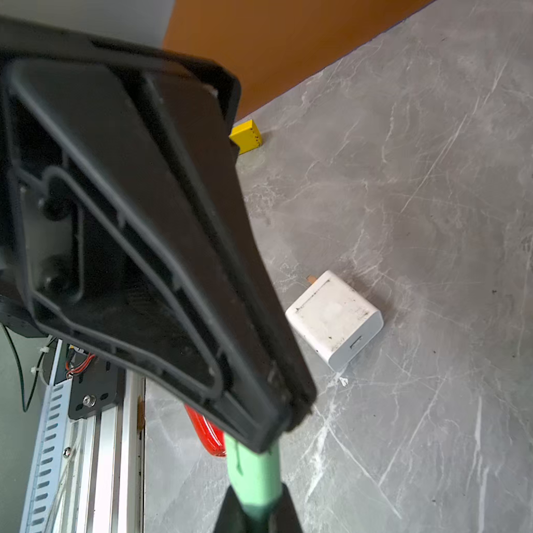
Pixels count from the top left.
With the gripper opened to 3.2 cm, will the white charger block at [333, 318] fit between the fingers? Reply YES or NO.
NO.
How far is the white charger block at [333, 318] from where the picture was taken?
Roughly 27 cm.
